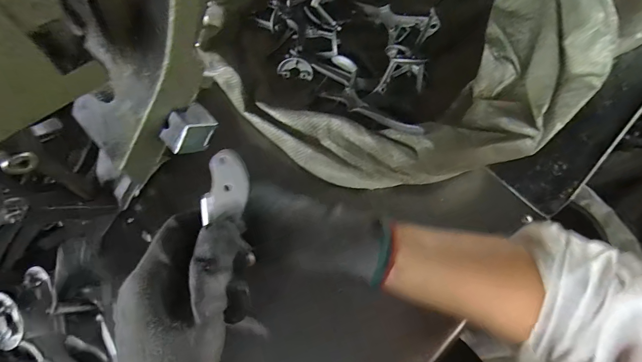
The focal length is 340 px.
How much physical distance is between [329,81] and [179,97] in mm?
286

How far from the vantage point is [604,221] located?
0.582 m

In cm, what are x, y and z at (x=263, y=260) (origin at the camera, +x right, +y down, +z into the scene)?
(-3.9, 5.4, 23.0)

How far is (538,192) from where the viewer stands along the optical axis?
40.8 cm

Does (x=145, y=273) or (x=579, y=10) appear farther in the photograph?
(x=579, y=10)

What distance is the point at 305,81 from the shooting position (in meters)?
0.435

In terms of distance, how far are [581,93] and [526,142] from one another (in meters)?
0.076

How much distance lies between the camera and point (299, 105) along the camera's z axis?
1.356 feet

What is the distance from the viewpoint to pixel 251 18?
1.575 ft

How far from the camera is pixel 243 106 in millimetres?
389

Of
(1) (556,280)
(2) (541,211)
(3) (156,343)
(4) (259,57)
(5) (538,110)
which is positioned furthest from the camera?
(4) (259,57)

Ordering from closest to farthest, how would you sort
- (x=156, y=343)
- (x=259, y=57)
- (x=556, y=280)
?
(x=156, y=343)
(x=556, y=280)
(x=259, y=57)

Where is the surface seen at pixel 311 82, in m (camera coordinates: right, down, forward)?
(-0.012, -0.127, 0.434)

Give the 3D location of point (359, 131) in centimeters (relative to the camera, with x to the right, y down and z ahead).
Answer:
(4.1, -5.2, 35.3)

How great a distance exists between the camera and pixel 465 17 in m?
0.513

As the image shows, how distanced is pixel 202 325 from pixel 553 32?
40.7cm

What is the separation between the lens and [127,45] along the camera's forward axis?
0.155 metres

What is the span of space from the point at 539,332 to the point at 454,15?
0.472 metres

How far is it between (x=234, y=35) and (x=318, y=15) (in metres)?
0.119

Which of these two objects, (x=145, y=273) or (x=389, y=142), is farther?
(x=389, y=142)

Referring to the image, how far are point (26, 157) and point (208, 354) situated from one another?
0.127 meters

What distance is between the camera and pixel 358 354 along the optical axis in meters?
0.346

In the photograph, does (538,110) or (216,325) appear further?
(538,110)
